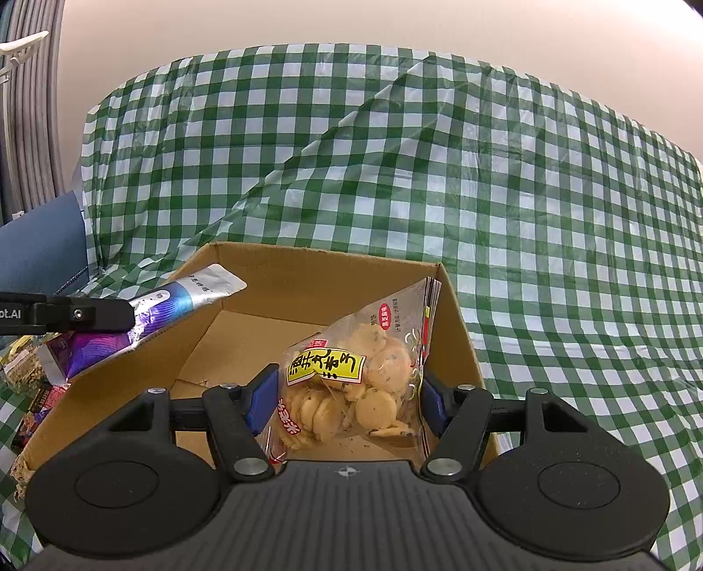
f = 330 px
A string stretched from pixel column 153, row 346 to pixel column 502, row 156 would measure 24.3 inches.
The distance separating pixel column 447, row 125 and pixel column 258, row 318 is roughly 18.1 inches.
From where the picture was taken, pixel column 285, row 515 is about 1.7 inches away.
Pixel column 258, row 318 lies at roughly 16.6 inches from the camera.
